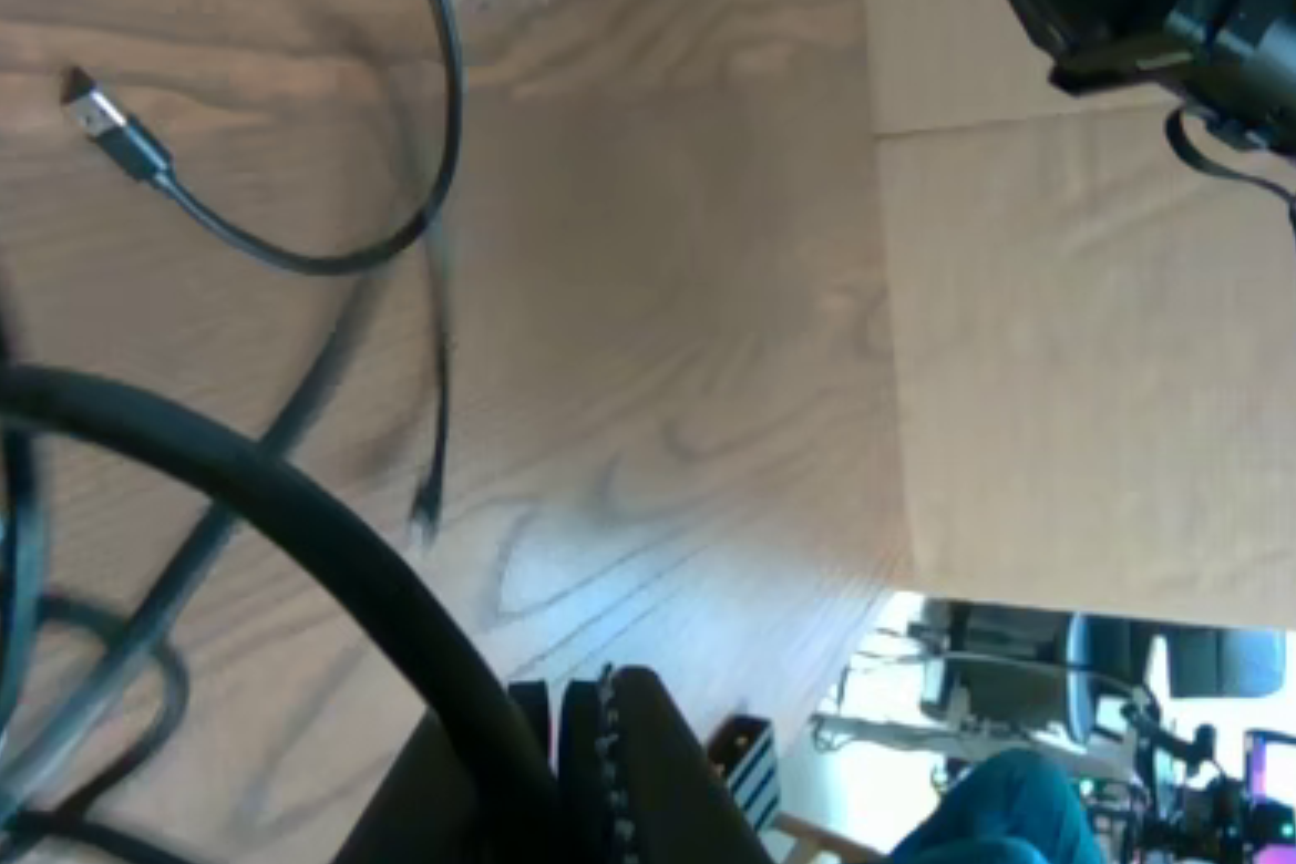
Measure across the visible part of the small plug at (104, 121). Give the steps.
Actual size ≈ 4.0 cm
Edge pixels: (64, 83), (168, 181)
Size in pixels = sqrt((168 - 64)^2 + (181 - 83)^2) = 143 px
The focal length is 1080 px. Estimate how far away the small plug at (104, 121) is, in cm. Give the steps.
Distance from the camera = focal length * actual size / size in pixels = 1080 * 4.0 / 143 = 30.2 cm
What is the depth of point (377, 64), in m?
0.410
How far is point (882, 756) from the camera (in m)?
2.945
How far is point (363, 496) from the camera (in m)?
0.402
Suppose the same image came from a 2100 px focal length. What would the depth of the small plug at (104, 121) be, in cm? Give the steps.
Distance from the camera = focal length * actual size / size in pixels = 2100 * 4.0 / 143 = 58.7 cm
